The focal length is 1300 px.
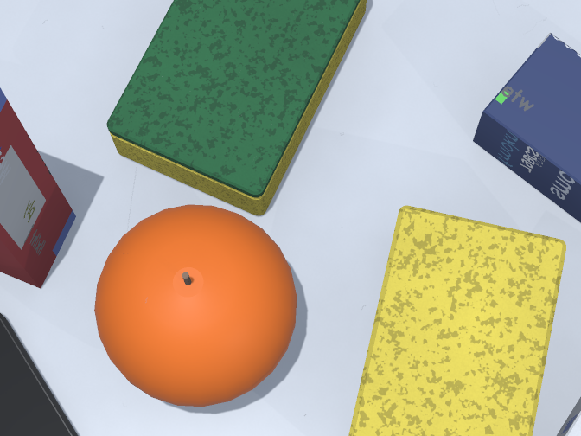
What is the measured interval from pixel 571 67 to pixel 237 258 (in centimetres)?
16.9

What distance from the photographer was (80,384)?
0.551m

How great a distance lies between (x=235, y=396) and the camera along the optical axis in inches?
20.21

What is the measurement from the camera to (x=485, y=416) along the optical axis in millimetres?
508

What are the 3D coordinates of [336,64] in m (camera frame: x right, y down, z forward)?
(0.021, -0.069, 0.583)

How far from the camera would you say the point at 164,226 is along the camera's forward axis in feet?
1.646

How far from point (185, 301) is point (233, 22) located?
0.140 meters

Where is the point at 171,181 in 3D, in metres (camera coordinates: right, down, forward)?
(-0.053, -0.016, 0.577)

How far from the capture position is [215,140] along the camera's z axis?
21.55 inches

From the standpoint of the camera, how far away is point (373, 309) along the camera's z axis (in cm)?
55.9

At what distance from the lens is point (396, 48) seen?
1.950 feet

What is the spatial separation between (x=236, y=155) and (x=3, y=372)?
13.3cm

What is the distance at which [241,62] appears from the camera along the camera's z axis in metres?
0.558

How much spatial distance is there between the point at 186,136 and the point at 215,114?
0.016m

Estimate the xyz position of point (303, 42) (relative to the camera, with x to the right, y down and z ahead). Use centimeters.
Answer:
(0.6, -7.5, 56.0)

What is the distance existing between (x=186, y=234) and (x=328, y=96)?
0.123 meters

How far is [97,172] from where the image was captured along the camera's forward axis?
1.900 feet
